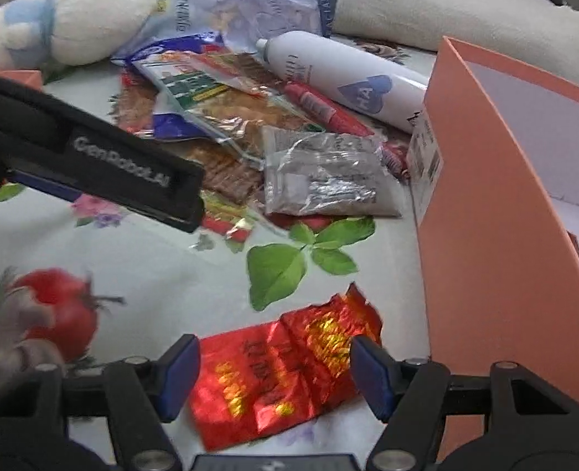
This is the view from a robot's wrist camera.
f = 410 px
| the crumpled red foil packet at (x=285, y=373) depth estimate | 7.4 inches |
| the open pink box at (x=507, y=213) depth estimate | 6.0 inches |
| the surface at (x=146, y=248) depth estimate | 9.4 inches |
| the surface at (x=135, y=286) depth estimate | 8.6 inches |
